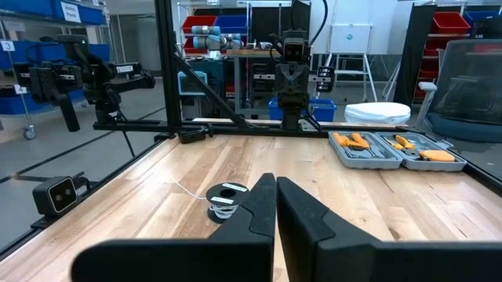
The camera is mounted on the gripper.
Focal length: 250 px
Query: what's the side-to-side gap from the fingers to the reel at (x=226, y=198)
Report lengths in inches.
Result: 2.0 left
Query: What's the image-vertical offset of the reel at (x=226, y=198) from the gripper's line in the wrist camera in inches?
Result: 6.1 down
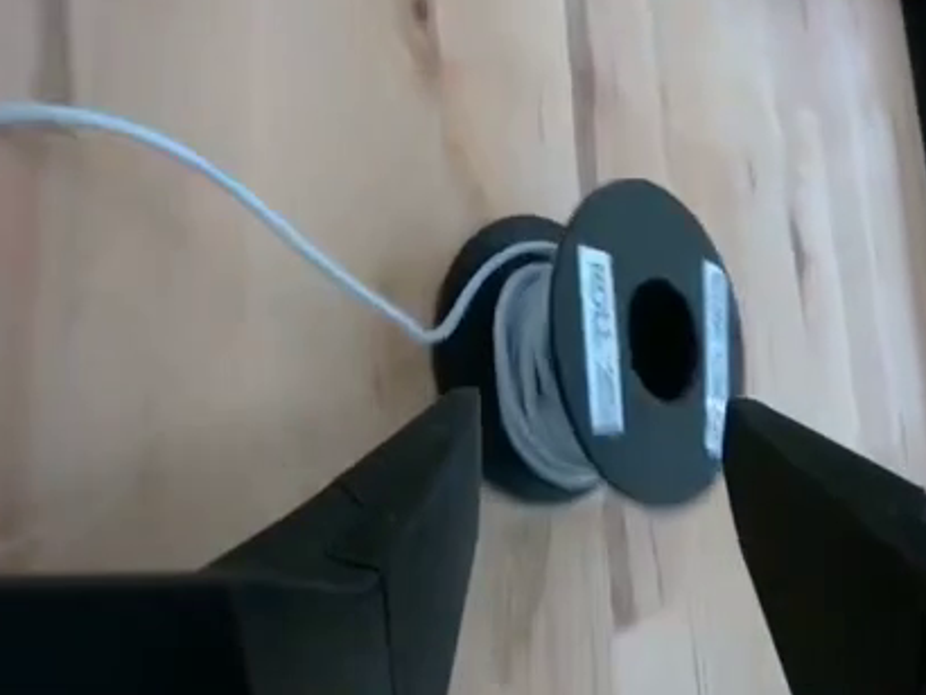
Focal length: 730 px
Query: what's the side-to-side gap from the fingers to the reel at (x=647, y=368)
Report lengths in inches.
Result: 0.5 right
